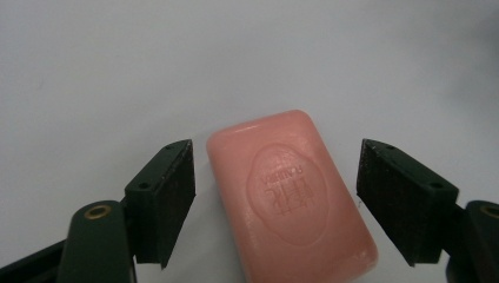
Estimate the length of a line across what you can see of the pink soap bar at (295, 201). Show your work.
Actual size: about 4.9 cm
Opposite edges: (231, 221), (345, 186)
Size in pixels = sqrt((345 - 231)^2 + (221 - 186)^2) = 119 px
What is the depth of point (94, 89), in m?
0.156
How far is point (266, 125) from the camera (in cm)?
11.9
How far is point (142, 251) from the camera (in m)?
0.069
